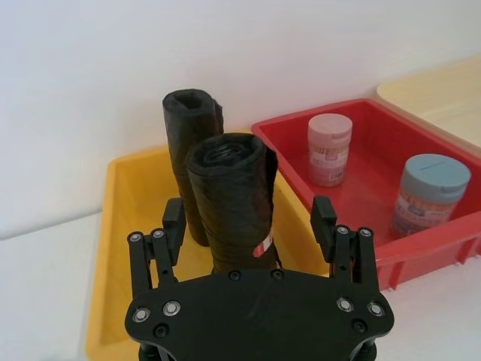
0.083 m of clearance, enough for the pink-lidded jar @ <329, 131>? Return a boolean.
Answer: True
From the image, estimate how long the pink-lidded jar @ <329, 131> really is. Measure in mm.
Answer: About 93 mm, I think.
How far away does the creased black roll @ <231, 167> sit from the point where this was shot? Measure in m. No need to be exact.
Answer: The camera is 0.16 m from the creased black roll @ <231, 167>.
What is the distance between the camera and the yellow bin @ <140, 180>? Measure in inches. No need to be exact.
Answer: The camera is 14 in from the yellow bin @ <140, 180>.
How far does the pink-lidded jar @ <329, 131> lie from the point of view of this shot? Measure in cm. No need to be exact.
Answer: Maybe 35 cm.
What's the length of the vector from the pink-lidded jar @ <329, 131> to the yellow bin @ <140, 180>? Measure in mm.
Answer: The distance is about 233 mm.
